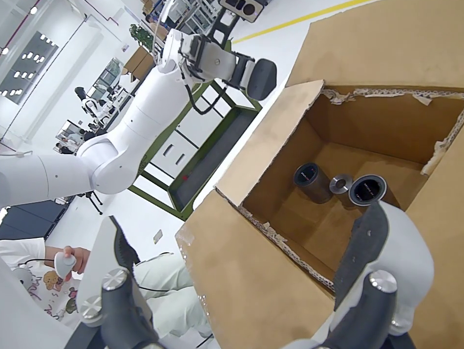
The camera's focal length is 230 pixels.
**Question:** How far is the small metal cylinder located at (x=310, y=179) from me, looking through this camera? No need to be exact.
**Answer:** 44 cm

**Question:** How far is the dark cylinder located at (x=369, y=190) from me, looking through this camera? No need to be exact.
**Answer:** 33 cm

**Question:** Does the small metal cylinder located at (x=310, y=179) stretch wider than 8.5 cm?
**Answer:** Nope

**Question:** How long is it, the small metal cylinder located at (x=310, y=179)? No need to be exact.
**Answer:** 8 cm

